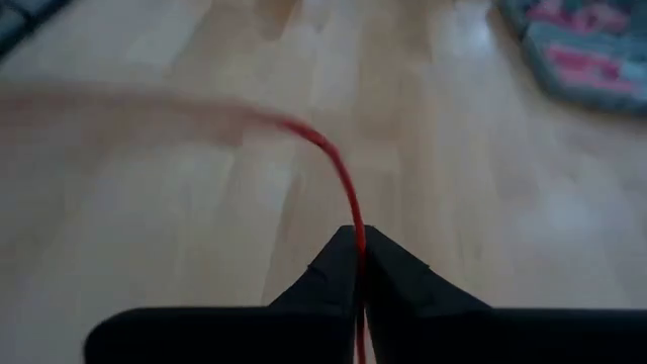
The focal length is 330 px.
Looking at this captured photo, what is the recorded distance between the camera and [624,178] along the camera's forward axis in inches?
12.49

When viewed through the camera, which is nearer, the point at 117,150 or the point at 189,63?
the point at 117,150

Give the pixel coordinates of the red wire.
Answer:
(349,185)

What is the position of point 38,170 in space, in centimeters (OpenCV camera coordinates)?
(-18.9, -0.9, 21.3)

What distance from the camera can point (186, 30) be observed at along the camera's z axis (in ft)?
1.074

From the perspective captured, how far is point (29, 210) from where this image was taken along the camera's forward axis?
0.197 metres

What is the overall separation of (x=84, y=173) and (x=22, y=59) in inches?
5.41

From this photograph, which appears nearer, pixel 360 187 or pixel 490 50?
pixel 360 187

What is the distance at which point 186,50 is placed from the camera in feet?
1.017

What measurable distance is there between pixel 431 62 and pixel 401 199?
0.669ft

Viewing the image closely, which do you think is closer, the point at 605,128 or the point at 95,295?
the point at 95,295

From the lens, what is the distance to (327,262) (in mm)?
75

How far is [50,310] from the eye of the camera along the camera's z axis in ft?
0.555

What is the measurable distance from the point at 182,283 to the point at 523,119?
352 millimetres

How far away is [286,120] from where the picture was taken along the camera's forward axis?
0.280m

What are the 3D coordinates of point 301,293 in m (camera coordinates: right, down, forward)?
(-0.005, 0.021, 0.062)

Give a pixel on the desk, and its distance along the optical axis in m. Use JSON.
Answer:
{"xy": [183, 203], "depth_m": 0.218}

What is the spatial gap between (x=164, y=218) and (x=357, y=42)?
27.9cm

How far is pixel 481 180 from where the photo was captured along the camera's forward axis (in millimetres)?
281
